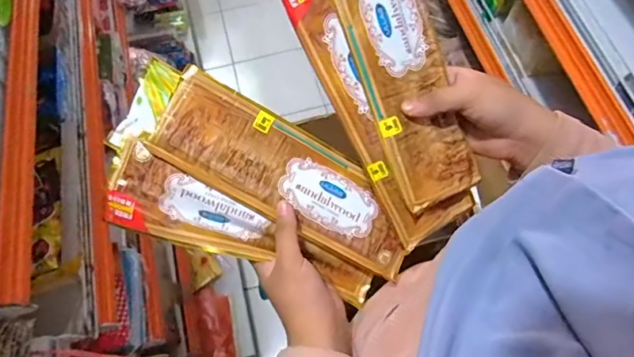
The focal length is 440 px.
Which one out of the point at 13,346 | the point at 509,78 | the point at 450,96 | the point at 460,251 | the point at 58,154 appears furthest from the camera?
the point at 509,78

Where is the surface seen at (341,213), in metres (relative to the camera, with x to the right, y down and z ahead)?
(0.023, 0.033, 0.419)

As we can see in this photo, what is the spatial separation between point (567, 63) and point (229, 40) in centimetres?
144.9

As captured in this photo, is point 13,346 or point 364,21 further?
point 13,346

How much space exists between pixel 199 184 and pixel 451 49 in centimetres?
80.4

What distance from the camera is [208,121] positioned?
1.307 ft

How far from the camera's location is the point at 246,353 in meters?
1.151

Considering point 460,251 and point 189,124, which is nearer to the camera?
point 460,251

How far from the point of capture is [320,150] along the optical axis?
430 mm

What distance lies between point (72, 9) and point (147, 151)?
0.634 metres

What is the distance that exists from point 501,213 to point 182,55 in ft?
4.763

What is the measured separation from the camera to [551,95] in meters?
0.806

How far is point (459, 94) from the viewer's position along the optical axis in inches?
14.62

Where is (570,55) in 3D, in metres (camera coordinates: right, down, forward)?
(0.340, -0.165, 0.594)

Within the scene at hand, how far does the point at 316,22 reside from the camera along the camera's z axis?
0.374m

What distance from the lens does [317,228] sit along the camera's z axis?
0.415 meters

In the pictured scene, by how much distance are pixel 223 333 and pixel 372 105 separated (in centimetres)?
99.7

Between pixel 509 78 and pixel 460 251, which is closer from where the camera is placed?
pixel 460 251

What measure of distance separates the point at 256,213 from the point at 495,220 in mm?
212

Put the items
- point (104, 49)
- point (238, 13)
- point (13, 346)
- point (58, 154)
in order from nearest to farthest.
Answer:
point (13, 346) → point (58, 154) → point (104, 49) → point (238, 13)

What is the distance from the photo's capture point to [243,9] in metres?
1.862

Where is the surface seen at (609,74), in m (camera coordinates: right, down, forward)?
(0.362, -0.128, 0.550)

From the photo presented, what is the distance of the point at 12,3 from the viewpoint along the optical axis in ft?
1.883
